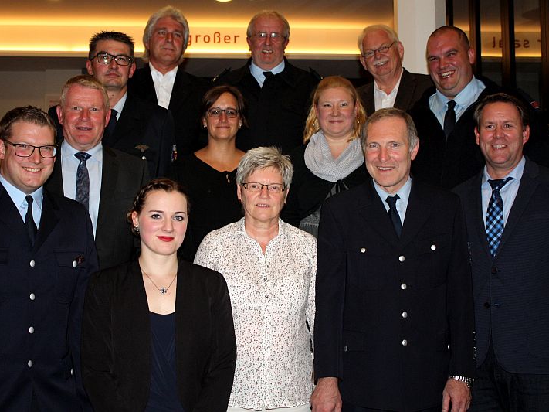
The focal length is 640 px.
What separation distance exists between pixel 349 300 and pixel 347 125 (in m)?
1.28

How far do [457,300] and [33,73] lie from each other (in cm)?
1024

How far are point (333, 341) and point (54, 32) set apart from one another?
28.9ft

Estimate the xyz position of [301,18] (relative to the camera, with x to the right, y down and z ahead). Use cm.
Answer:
(41, -282, 960)

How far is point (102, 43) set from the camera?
3.98 m

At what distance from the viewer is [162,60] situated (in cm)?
449

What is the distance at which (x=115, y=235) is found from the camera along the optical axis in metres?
3.28

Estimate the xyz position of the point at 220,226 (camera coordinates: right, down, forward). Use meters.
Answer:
(-0.31, 0.12, 3.68)

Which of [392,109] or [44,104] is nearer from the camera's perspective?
[392,109]

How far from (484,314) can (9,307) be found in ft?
6.86

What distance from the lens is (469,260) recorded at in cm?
289

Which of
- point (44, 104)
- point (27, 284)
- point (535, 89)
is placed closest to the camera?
point (27, 284)

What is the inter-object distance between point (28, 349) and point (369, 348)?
4.57 feet

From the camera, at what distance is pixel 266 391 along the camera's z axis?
2.79 m

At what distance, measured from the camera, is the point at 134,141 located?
379 centimetres

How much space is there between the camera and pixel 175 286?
272cm

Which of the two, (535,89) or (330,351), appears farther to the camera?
(535,89)

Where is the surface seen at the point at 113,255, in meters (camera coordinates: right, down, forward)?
(-0.83, 0.25, 3.27)

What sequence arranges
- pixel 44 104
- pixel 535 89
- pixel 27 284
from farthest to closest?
pixel 44 104 → pixel 535 89 → pixel 27 284

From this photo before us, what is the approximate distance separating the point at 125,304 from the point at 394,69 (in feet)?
9.19

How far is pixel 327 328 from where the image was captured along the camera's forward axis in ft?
8.93

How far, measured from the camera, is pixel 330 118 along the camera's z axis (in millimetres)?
3682

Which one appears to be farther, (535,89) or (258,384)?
(535,89)
